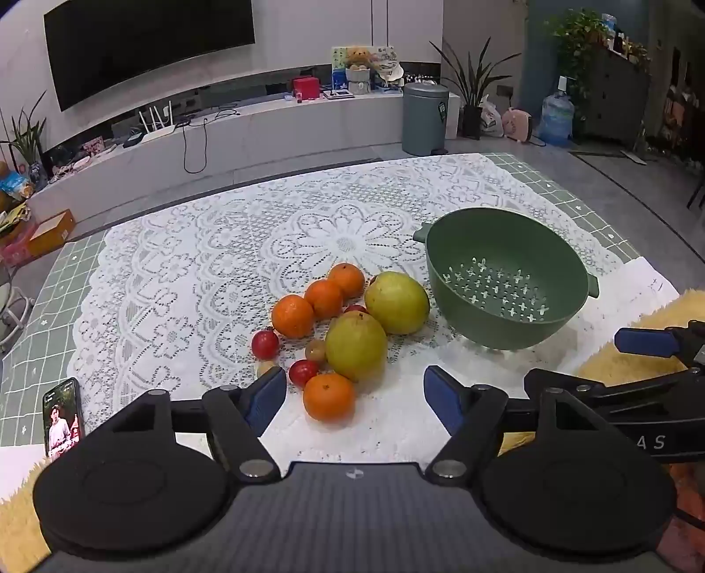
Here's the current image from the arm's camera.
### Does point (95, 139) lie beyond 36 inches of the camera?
yes

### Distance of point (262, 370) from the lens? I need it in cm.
31.2 centimeters

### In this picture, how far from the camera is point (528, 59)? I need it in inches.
71.4 inches

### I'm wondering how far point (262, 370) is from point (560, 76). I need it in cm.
289.1 centimeters

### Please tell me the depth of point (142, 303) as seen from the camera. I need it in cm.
40.7 centimeters

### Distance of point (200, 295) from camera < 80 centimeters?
yes

